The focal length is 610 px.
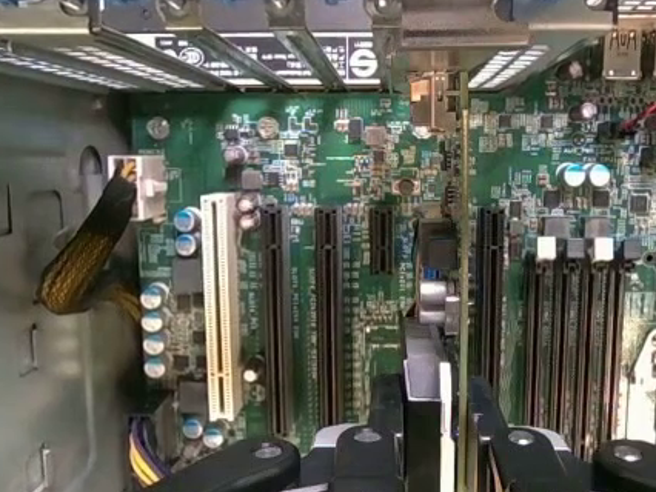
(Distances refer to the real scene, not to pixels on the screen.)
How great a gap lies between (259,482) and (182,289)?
0.15 meters

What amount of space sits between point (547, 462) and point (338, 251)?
14.1 cm

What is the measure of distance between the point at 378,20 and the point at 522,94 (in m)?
0.12

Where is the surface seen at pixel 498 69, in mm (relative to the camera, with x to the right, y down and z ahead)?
(46, -48, 161)

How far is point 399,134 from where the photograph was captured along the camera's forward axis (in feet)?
0.74

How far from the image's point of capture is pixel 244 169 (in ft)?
0.77

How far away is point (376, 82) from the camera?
0.692 feet

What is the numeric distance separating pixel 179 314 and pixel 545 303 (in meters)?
0.14

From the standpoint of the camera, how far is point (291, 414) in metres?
0.24

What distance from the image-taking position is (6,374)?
17.9 cm

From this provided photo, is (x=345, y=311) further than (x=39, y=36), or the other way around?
(x=345, y=311)

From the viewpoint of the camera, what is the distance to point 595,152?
220mm

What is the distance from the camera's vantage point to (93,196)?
22.6 centimetres

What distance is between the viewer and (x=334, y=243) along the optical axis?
23.1cm

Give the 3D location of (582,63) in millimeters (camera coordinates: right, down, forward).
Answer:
(92, -66, 211)

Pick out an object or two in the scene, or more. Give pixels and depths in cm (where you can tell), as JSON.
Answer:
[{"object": "gpu", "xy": [455, 262]}, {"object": "motherboard", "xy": [601, 154], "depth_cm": 22.0}]

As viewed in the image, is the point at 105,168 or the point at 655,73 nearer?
the point at 655,73

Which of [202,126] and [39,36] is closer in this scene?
[39,36]
